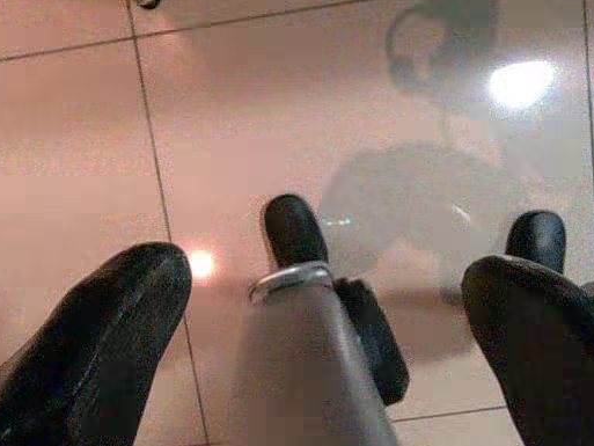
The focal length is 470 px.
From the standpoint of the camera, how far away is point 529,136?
587mm

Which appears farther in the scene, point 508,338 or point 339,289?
point 339,289

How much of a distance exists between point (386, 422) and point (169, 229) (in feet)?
1.634

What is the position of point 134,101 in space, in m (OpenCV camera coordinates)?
(-0.205, -0.154, 0.589)

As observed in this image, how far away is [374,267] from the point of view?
0.616 m

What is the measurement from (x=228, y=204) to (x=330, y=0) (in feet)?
0.916

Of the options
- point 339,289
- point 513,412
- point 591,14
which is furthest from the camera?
point 591,14

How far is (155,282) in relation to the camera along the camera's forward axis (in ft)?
0.277

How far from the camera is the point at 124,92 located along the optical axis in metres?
0.587

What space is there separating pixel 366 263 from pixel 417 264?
67 millimetres

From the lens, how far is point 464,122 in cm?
58.6

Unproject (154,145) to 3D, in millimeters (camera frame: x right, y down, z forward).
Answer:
(-183, -99, 597)

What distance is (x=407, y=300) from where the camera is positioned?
62.1 cm

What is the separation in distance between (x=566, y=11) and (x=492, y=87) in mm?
121

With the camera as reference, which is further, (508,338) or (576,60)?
(576,60)

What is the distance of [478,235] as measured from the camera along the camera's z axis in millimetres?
605

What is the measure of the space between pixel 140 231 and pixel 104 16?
0.269 m

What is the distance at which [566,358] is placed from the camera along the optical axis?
73mm

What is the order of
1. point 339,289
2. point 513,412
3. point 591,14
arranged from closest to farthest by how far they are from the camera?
point 513,412 → point 339,289 → point 591,14

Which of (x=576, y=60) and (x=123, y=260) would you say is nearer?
(x=123, y=260)

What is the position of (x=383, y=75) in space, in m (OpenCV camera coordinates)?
(0.107, -0.181, 0.580)

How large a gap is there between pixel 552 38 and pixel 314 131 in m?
0.308

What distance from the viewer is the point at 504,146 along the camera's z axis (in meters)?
0.589
